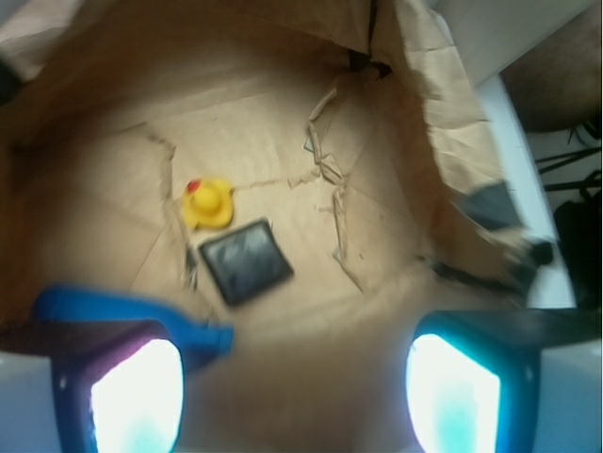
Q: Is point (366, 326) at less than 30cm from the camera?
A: yes
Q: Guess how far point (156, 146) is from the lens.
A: Looks like 20.7cm.
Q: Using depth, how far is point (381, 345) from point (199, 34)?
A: 23.6cm
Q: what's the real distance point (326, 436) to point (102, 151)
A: Best guess: 24.1cm.
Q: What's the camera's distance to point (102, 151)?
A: 20.2cm.
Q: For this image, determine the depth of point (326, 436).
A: Looks like 20.0cm.
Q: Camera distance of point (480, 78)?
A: Looks like 22.2cm.
